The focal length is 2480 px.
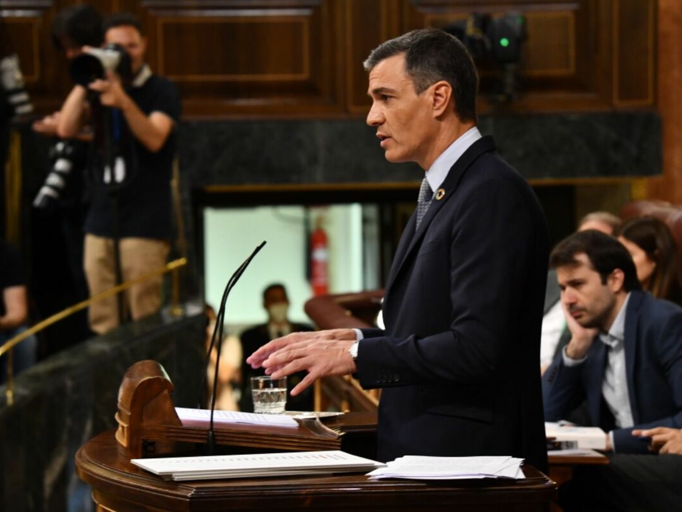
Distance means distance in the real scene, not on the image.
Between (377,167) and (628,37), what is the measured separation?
175 centimetres

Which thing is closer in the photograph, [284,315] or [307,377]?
[307,377]

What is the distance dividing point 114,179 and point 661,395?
11.6ft

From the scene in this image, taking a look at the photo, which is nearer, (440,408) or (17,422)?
(440,408)

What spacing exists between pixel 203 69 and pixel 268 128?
0.53 meters

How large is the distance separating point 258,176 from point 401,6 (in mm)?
1346

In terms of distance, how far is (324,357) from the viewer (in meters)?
3.85

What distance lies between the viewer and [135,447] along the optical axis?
13.3 ft

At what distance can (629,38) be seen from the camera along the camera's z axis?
15.2 m

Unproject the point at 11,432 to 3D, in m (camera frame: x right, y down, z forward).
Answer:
(-1.25, 0.67, 9.41)

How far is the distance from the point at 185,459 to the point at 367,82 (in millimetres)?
11103

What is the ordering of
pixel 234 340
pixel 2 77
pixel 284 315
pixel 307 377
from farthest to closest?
pixel 234 340, pixel 284 315, pixel 2 77, pixel 307 377

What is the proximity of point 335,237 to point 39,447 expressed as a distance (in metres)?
8.46

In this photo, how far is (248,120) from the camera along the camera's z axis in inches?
594

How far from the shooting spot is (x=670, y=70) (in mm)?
15048

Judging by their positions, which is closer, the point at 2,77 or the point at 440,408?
the point at 440,408

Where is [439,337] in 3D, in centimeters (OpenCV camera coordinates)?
(15, 12, 381)

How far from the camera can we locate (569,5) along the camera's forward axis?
15212 mm

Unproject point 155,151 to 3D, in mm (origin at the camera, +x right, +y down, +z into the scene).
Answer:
(-771, -433, 10289)

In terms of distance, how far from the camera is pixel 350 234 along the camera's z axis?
58.5 ft

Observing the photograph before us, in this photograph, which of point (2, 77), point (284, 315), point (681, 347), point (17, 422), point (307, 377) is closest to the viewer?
point (307, 377)

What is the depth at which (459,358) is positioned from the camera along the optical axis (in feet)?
12.4

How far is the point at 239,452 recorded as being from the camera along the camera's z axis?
4.22m
